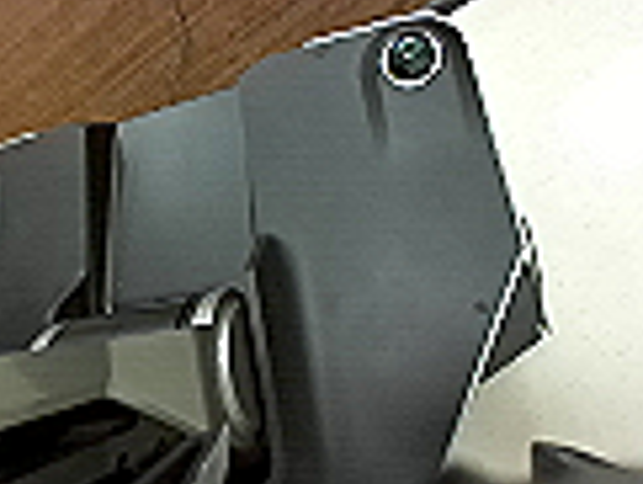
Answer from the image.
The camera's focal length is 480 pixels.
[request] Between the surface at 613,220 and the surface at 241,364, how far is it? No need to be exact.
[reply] ~53 cm
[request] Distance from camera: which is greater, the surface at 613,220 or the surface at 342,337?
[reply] the surface at 613,220
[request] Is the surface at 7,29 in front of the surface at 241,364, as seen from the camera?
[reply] no
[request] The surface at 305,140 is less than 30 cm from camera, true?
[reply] no
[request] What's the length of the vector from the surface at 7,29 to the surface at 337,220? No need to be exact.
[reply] ~78 cm
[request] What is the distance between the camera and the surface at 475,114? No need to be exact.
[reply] ~42 cm
